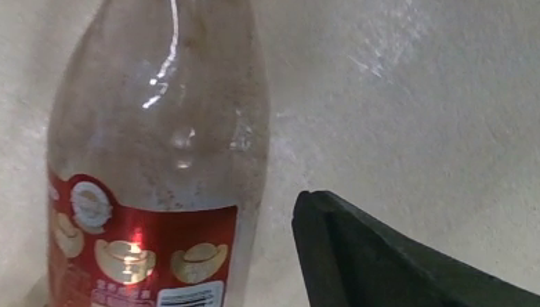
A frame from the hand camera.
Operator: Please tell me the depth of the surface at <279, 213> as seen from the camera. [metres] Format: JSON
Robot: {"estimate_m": 0.207}
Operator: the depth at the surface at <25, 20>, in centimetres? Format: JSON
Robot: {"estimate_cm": 16.6}
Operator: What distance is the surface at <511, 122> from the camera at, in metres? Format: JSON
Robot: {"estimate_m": 0.203}
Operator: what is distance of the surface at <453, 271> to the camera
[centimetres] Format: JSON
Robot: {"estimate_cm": 10.4}
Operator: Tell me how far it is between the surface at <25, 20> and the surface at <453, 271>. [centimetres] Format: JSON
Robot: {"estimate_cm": 13.2}
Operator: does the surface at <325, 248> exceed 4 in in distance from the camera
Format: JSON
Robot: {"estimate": true}
